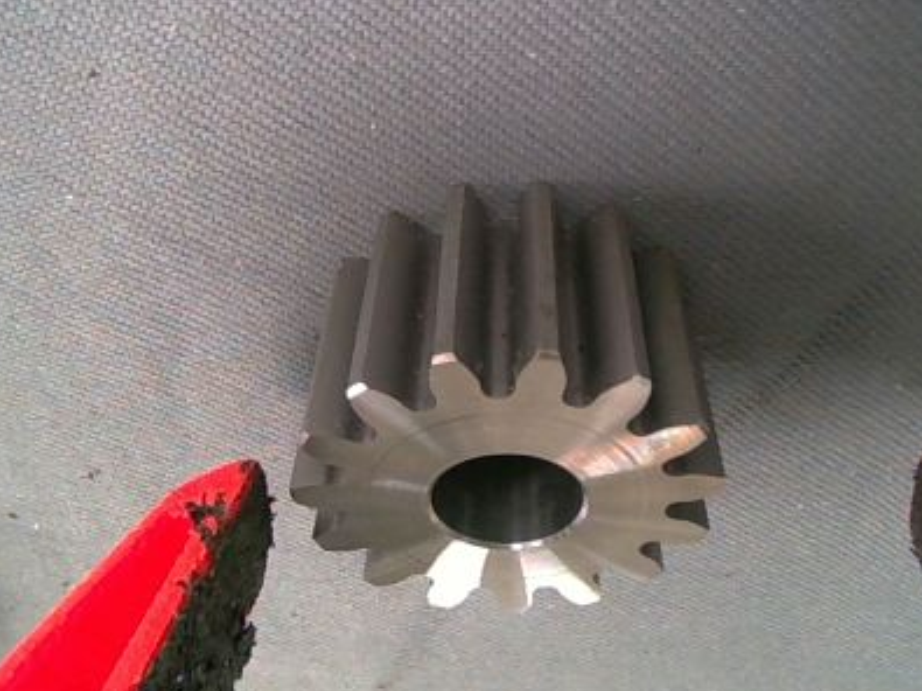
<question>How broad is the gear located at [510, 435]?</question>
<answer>3.6 cm.</answer>
